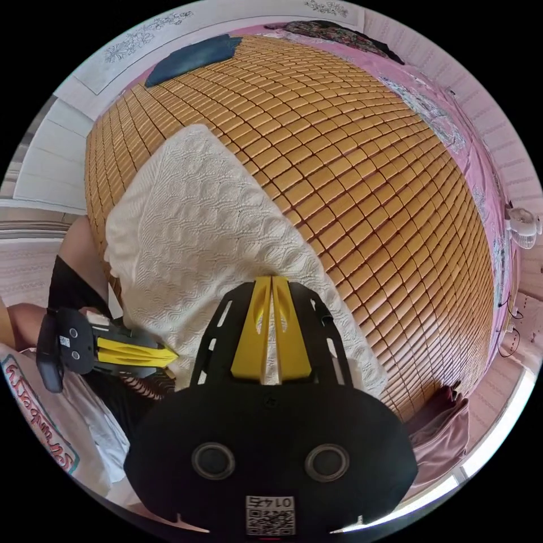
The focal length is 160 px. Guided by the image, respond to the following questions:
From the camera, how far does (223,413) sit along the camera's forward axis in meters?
0.04

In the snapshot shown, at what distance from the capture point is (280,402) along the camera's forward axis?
0.142ft

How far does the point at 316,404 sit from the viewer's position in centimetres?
4.2

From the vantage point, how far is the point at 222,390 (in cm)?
4.6

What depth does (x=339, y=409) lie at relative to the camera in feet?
0.13

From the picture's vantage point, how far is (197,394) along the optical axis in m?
0.04

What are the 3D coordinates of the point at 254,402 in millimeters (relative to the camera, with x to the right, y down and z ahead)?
(-6, 42, 43)

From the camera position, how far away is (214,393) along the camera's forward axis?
0.04 meters

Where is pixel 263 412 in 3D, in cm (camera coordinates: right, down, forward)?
(-0.3, 4.4, 4.0)

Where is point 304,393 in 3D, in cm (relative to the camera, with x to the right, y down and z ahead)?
(1.1, 4.0, 4.6)

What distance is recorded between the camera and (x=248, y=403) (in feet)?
0.14

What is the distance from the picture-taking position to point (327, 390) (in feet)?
0.15
